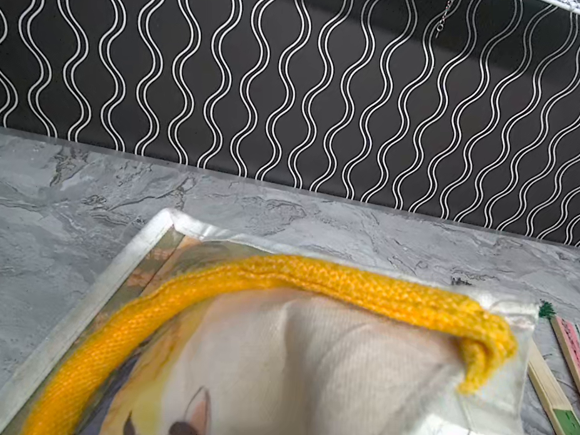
Compare the depth of the point at (550,404) and the point at (536,74). Which is farther? Answer: point at (536,74)
Find the depth of the point at (398,114). (in m) Round it. Answer: 0.54
How far from the camera would you say the point at (384,354) is in m? Round it. Answer: 0.09
How far is the point at (364,246) from me, looking through this camera in m? Round it. Answer: 0.54
The point at (437,4) is how far from the point at (364,246) in m? Round it. Answer: 0.28
how far away is the point at (437,4) from the camera in this shot
(in m) Round it. Answer: 0.47
